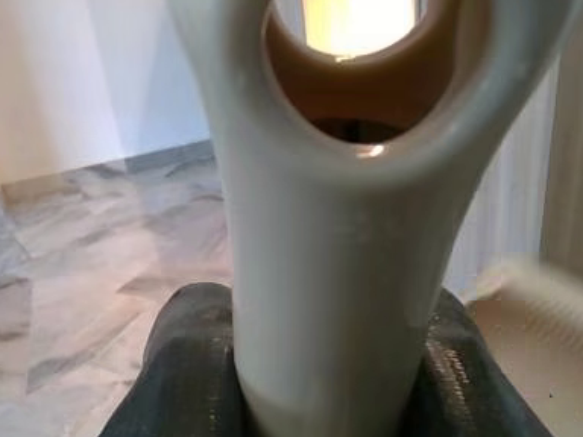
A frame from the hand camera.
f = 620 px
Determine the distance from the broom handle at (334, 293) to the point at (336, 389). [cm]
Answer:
1.2 cm
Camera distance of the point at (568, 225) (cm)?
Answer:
100.2 cm
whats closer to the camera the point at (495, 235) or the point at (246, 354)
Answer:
the point at (246, 354)
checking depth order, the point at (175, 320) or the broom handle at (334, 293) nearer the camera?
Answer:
the broom handle at (334, 293)
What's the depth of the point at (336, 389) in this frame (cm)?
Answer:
6.3 cm
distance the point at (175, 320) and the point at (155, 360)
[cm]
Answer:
0.6 cm
